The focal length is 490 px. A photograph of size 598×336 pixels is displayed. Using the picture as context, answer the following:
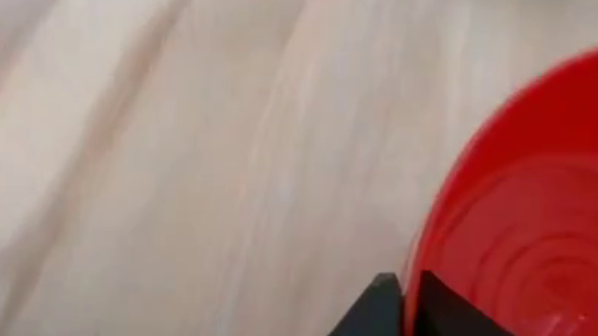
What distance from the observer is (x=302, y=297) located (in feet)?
0.50

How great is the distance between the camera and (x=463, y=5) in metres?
0.23

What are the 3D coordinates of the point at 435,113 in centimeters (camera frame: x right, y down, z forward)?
(5.5, -2.2, 19.5)

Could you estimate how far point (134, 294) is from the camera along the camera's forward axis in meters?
0.15

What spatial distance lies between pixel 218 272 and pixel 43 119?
8.7 centimetres

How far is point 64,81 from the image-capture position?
0.20 m

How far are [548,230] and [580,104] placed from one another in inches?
1.33

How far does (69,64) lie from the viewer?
20.0cm

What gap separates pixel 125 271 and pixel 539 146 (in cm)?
12.7

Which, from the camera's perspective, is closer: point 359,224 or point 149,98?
point 359,224

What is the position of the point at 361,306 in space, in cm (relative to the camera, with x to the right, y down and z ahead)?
(1.1, 2.4, 8.3)

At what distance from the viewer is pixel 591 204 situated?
12.7 centimetres

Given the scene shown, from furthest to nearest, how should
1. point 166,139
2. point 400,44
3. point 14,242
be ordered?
point 400,44 → point 166,139 → point 14,242

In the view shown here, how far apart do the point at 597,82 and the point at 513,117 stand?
2.3 centimetres

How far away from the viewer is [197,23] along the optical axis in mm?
215

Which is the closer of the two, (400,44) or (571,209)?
(571,209)

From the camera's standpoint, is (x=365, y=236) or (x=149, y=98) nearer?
(x=365, y=236)

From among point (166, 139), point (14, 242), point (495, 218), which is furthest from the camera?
point (166, 139)

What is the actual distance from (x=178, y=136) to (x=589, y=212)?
0.14 meters

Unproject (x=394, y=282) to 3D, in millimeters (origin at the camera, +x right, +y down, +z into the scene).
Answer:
(20, 23, 98)

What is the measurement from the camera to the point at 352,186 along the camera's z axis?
6.92 inches

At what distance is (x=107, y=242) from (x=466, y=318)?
0.403ft

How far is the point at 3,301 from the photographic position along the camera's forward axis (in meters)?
0.15
